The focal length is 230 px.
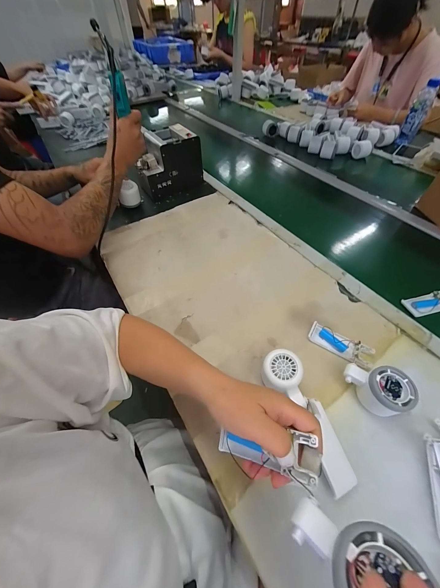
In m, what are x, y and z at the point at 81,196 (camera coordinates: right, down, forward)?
(-0.303, -0.214, 0.500)

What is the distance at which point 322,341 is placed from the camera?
0.405m

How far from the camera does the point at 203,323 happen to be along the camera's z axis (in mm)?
446

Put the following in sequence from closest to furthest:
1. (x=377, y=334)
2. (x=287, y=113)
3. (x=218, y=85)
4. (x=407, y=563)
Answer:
(x=407, y=563), (x=377, y=334), (x=287, y=113), (x=218, y=85)

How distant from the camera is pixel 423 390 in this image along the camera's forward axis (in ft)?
1.184

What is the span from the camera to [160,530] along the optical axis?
0.727 ft

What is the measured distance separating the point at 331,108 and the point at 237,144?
518mm

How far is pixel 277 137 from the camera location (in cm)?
107.0

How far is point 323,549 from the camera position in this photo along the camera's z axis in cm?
15.8

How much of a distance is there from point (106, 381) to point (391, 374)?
1.259 ft

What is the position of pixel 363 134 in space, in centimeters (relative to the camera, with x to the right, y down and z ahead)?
(58.4, -64.9, 92.1)

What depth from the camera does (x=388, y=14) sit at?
0.848 m

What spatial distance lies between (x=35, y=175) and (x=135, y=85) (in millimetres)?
1222

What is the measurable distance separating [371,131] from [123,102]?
38.67 inches

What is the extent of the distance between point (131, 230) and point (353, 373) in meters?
0.603

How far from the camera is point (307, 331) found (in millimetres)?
419

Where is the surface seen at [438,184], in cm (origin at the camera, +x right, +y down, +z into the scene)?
(59.1, -29.5, 60.9)

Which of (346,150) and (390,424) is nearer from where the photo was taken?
(390,424)

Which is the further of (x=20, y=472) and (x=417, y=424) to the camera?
(x=417, y=424)

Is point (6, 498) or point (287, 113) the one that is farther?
point (287, 113)

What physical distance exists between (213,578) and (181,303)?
1.266 ft

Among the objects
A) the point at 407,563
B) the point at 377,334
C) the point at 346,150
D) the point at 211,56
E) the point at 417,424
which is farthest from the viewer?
the point at 211,56

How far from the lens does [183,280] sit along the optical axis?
0.517 metres
